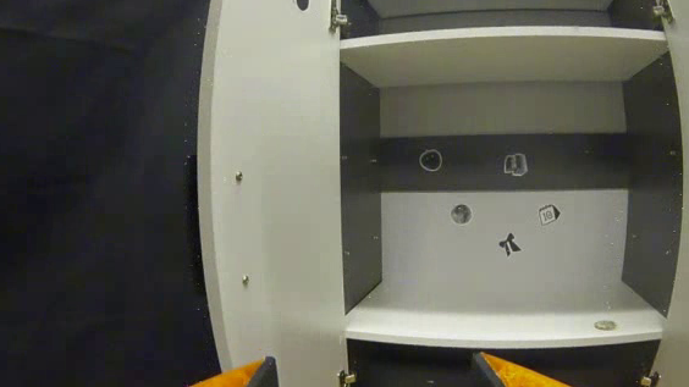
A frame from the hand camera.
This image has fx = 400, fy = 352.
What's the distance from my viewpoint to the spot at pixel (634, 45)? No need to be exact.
38 cm, roughly.

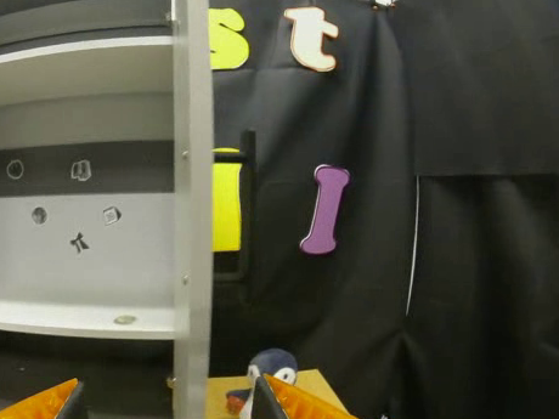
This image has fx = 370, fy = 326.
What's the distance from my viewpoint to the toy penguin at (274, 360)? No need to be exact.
54 cm, roughly.

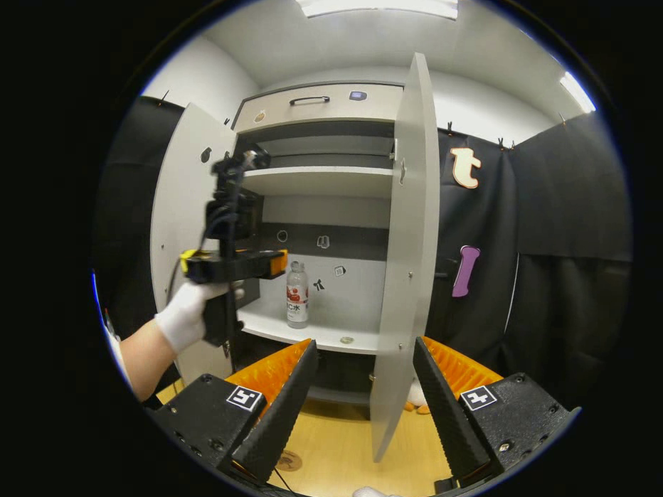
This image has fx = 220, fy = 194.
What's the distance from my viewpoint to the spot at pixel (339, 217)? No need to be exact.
62 cm, roughly.

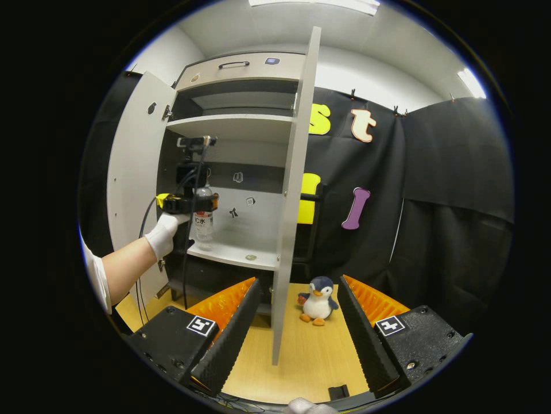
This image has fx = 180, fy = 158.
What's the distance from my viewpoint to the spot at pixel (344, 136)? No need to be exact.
85 cm, roughly.

